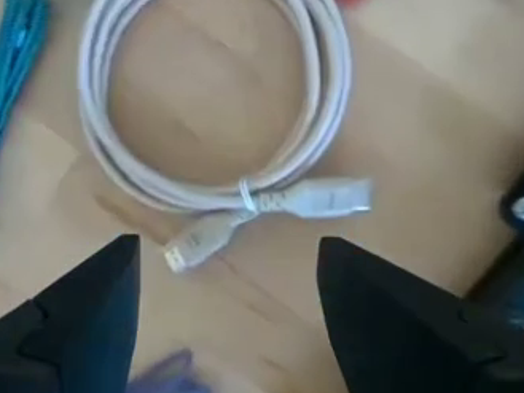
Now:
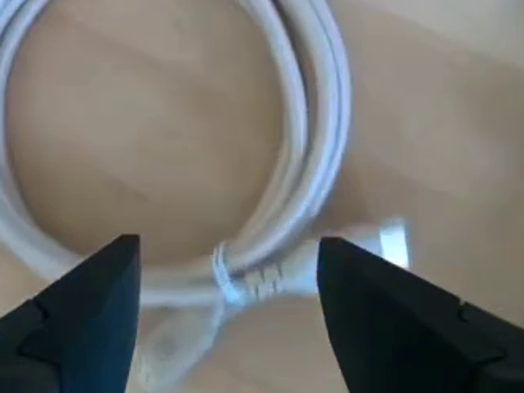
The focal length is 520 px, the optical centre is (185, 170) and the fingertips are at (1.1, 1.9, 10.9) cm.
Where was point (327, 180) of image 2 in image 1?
[323, 143]
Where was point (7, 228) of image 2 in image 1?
[105, 136]
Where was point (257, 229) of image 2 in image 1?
[271, 167]
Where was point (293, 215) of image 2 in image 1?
[297, 160]
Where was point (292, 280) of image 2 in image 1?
[290, 203]
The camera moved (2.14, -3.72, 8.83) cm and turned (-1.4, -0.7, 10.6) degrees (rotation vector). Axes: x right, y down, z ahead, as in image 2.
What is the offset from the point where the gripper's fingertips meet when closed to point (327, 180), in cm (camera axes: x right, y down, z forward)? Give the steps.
In image 1: (323, 143)
Lens distortion: small
Corrected for the turn = (323, 143) rotated by (1.4, 0.7, -10.6) degrees = (322, 105)
Disparity in y = 105 - 180 = -75 px
Pixels from centre = 105 - 170 = -65 px
Depth = (focal length * move down - pixels from centre * move ahead) / disparity = (520 * (-3.72) - (-65) * 8.83) / (-75) = (-1934.4 - (-573.95)) / (-75) = -1360.45 / (-75) = 18.1 cm
Right of the camera = (x - centre x) * depth / focal length = (327 - 185) * 18.1 / 520 = 4.9 cm
Down from the camera = (y - centre y) * depth / focal length = (180 - 170) * 18.1 / 520 = 0.3 cm
Offset = (right, down, depth) - fingertips = (4.9, 0.3, 18.1) - (1.1, 1.9, 10.9) = (3.8, -1.6, 7.2) cm
Between the fingers? no
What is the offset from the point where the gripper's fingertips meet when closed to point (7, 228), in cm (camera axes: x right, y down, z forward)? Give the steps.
In image 1: (105, 136)
Lens distortion: small
Corrected for the turn = (105, 136) rotated by (1.4, 0.7, -10.6) degrees = (105, 138)
Disparity in x = 105 - 7 = 98 px
Pixels from centre = 105 - 185 = -80 px
Depth = (focal length * move right - pixels from centre * move ahead) / disparity = (520 * 2.14 - (-80) * 8.83) / 98 = (1112.8 - (-706.4)) / 98 = 1819.2 / 98 = 18.6 cm
Right of the camera = (x - centre x) * depth / focal length = (7 - 185) * 18.6 / 520 = -6.4 cm
Down from the camera = (y - centre y) * depth / focal length = (228 - 170) * 18.6 / 520 = 2.1 cm
Offset = (right, down, depth) - fingertips = (-6.4, 2.1, 18.6) - (1.1, 1.9, 10.9) = (-7.5, 0.2, 7.7) cm
Between the fingers? no
